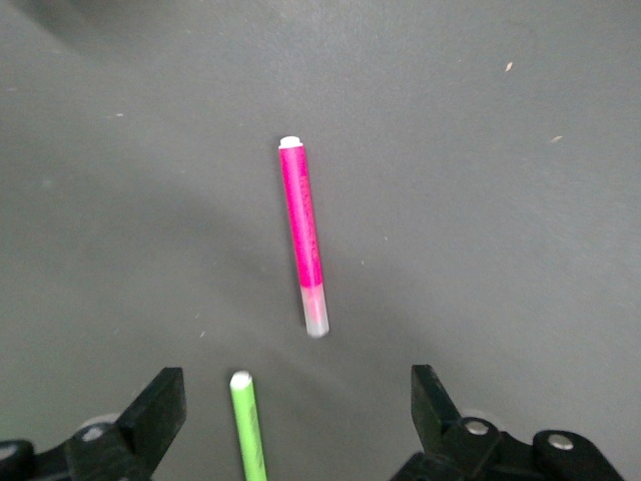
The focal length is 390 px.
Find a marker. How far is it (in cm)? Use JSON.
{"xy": [292, 150], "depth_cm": 24.1}
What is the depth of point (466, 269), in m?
0.27
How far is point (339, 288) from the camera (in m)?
0.27
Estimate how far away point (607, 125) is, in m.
0.24
